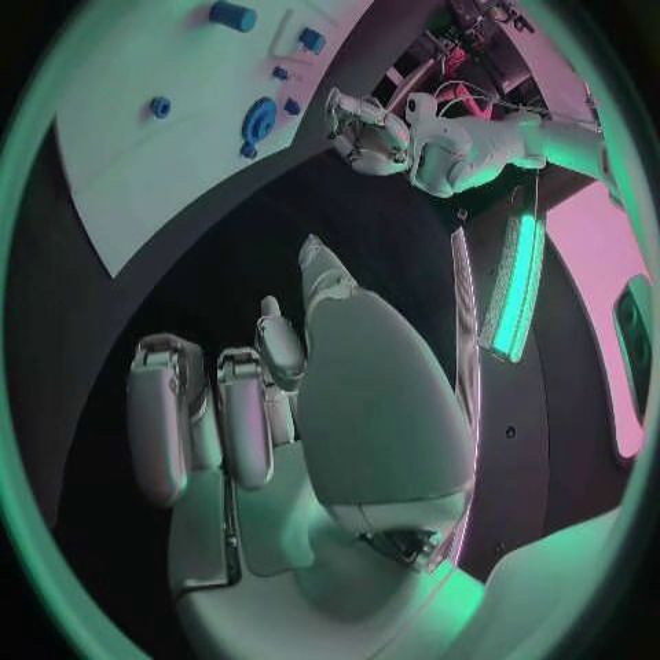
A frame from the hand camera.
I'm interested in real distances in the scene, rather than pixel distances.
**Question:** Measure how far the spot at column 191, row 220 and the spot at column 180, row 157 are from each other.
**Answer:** approx. 12.3 cm

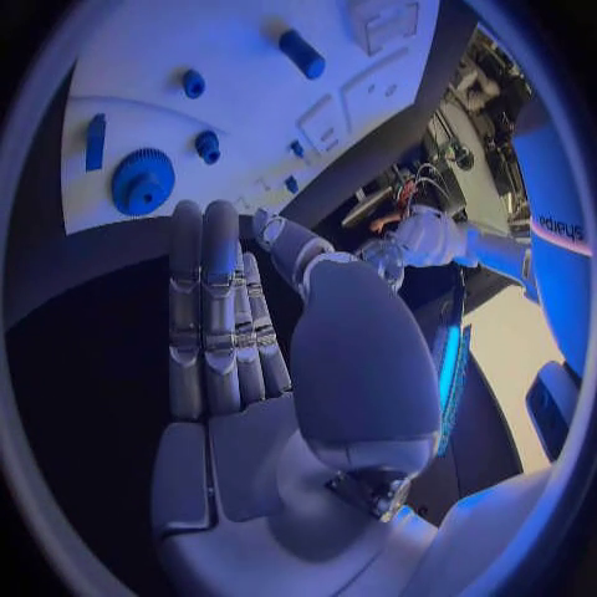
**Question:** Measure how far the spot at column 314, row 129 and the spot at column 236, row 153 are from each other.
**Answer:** approx. 10.7 cm

